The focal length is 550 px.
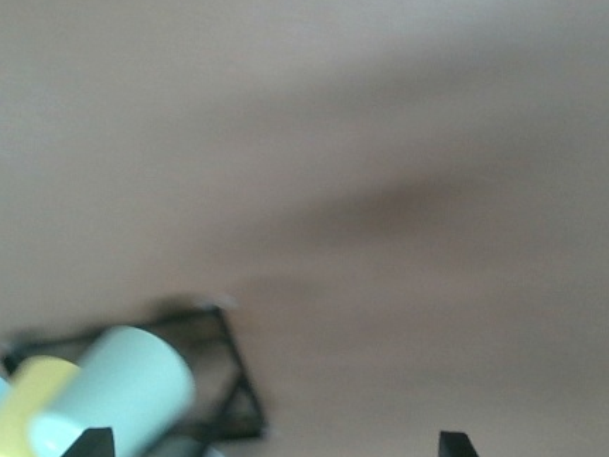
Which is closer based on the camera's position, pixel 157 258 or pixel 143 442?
pixel 143 442

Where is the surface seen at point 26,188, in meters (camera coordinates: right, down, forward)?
(-0.229, -0.032, 0.455)

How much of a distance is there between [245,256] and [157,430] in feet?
0.474

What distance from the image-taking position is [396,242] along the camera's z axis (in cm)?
41.2

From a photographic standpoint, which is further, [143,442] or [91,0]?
[91,0]

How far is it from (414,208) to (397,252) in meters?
0.037

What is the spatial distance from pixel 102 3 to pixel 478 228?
1.024ft

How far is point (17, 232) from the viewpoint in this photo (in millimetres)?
471

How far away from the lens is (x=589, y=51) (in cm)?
34.3

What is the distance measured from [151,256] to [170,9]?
19.2 cm

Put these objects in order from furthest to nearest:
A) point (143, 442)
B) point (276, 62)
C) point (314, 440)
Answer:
point (314, 440)
point (276, 62)
point (143, 442)

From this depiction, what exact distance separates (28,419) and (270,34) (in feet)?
0.997

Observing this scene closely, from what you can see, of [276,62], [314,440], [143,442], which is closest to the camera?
[143,442]

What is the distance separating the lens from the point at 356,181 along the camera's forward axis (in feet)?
1.315

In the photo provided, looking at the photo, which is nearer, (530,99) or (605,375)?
(530,99)

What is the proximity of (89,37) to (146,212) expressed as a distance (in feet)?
0.443

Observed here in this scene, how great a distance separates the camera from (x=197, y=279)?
45.4 cm

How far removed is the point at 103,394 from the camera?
13.30 inches

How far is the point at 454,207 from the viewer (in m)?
0.394

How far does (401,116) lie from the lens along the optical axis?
37.9cm

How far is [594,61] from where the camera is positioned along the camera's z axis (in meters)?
0.344

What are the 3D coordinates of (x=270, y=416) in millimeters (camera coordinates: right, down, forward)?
(-31, 170, 491)

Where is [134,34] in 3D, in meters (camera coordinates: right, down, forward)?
(-0.120, -0.137, 0.394)
